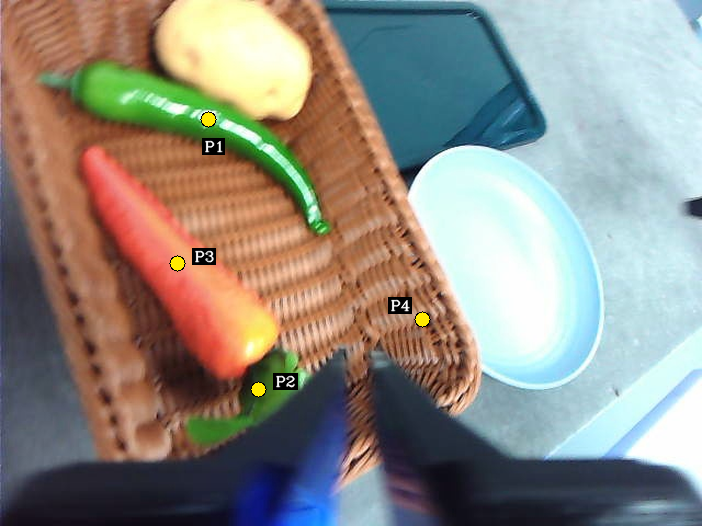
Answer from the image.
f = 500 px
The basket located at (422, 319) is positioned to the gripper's right.
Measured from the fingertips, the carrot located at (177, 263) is 6 in away.
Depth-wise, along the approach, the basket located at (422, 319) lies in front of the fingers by 6 in.
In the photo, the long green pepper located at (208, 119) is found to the left of the gripper.
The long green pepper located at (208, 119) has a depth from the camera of 11 in.
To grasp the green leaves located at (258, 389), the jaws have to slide left.
